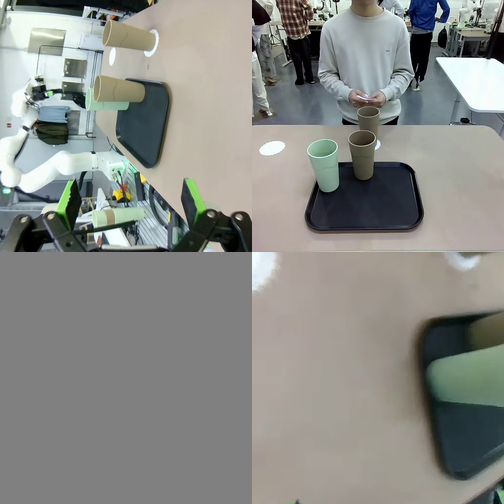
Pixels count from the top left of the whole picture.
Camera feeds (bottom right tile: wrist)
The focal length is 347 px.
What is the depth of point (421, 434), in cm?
50.2
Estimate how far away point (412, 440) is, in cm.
49.0
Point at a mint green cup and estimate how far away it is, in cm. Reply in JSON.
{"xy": [485, 377], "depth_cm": 41.9}
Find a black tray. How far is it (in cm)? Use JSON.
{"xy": [467, 434], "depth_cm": 55.5}
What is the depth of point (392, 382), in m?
0.47
